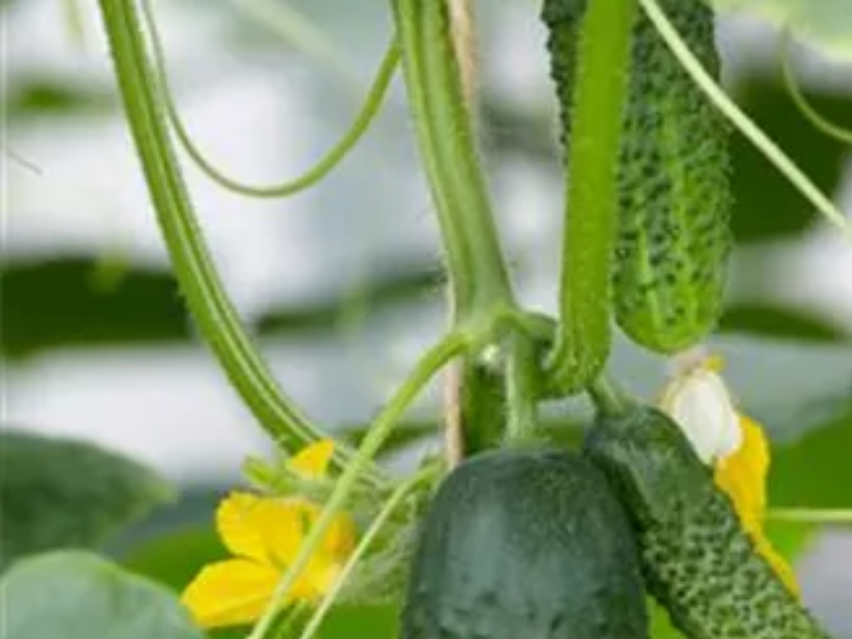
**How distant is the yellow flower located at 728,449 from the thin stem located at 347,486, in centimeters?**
About 7.2 cm.

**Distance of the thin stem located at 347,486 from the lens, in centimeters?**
About 75.8 cm.

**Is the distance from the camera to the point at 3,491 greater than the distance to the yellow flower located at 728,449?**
Yes.

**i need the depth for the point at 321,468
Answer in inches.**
About 30.7 in.

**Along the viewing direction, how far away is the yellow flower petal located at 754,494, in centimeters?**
About 80.5 cm.

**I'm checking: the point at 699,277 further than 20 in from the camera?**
Yes.

